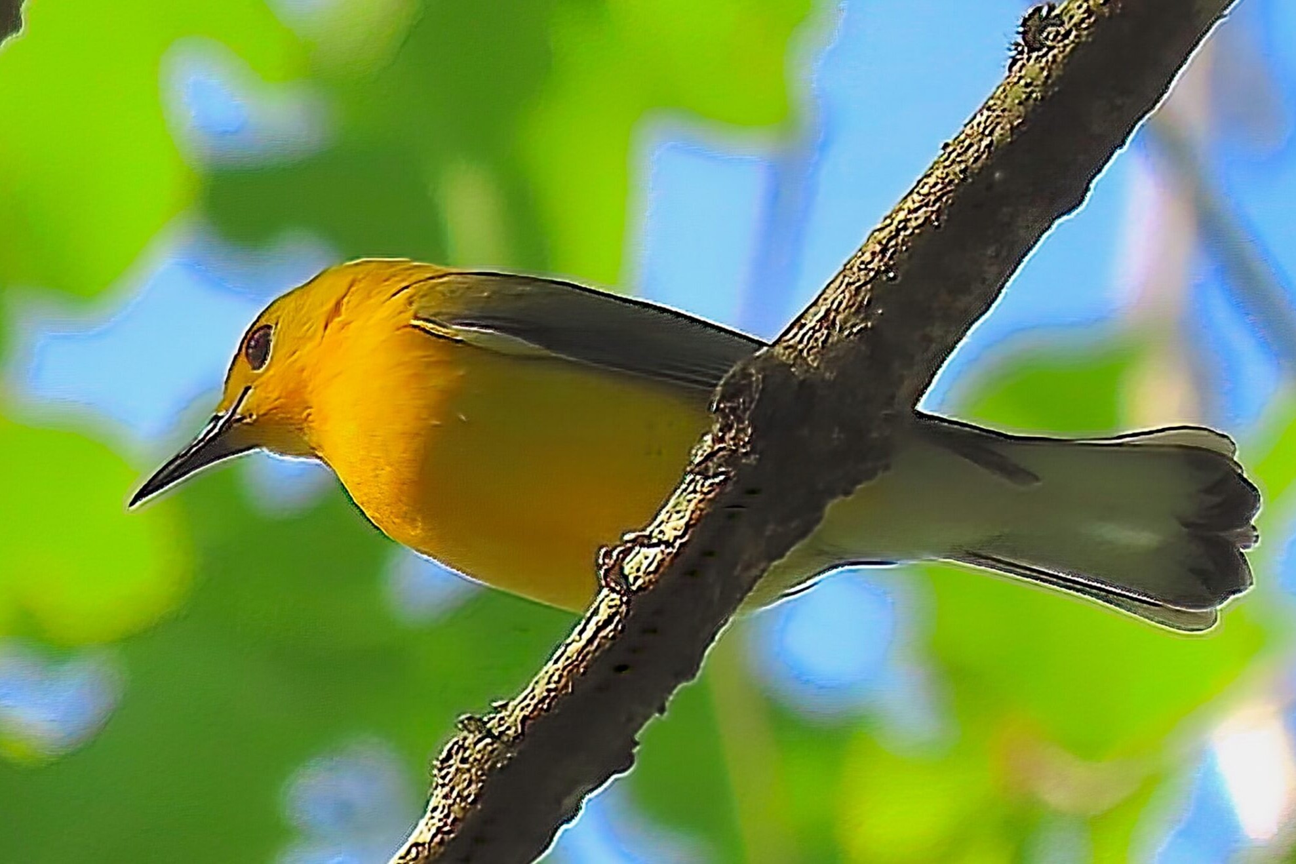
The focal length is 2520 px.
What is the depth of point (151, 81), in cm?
38.3
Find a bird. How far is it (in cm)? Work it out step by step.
Pixel: (627, 413)
Edge pixels: (231, 375), (1257, 538)
Apparent size = √((1257 - 231)² + (538 - 375)²) = 1039 px
Physical size ≈ 12.2 cm
Depth = focal length × physical size / apparent size = 2520 × 12.2 / 1039 = 29.6 cm
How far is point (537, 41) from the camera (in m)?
0.382
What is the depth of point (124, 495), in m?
0.379
